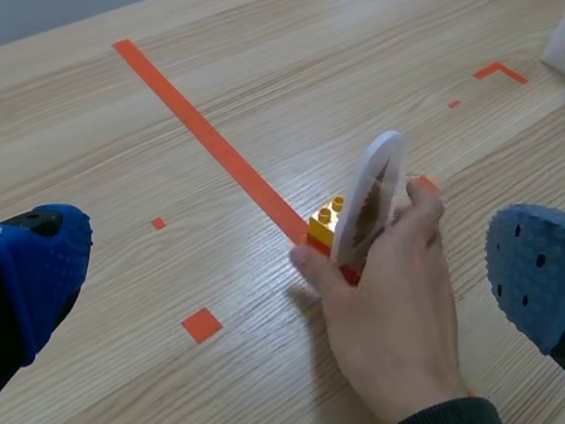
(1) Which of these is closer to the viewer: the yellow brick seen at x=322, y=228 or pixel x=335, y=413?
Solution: Pixel x=335, y=413.
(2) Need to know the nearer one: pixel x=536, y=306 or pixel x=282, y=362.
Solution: Pixel x=536, y=306.
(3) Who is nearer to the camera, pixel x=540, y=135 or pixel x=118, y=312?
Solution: Pixel x=118, y=312.
